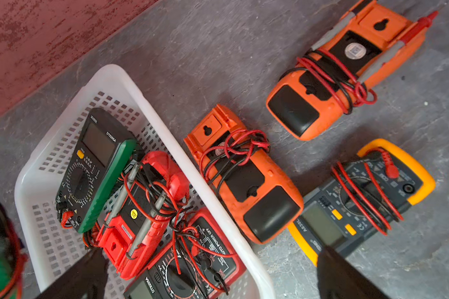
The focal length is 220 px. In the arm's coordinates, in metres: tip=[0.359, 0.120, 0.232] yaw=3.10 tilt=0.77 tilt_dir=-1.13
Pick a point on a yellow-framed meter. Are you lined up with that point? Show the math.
Yellow-framed meter: at (364, 192)
Where the gripper would land if it went straight down: (268, 216)
Gap right in the picture ~ 0.093 m
Gap up in the picture ~ 0.025 m
Picture right, in the arm's axes = (cos(yaw), sin(yaw)) = (cos(3.10), sin(3.10)) = (-0.999, 0.042)
Picture up, in the arm's axes = (-sin(yaw), cos(yaw)) = (-0.042, -0.999)
Move = gap right * picture right + gap up * picture up = 0.093 * (-0.999, 0.042) + 0.025 * (-0.042, -0.999) = (-0.094, -0.021) m
Target = tip + move = (0.359, 0.120) + (-0.094, -0.021) = (0.265, 0.099) m
Length of the move = sqrt((-0.094)**2 + (-0.021)**2) = 0.096 m
Lined up (within 0.02 m)? 0.096 >= 0.02, so no
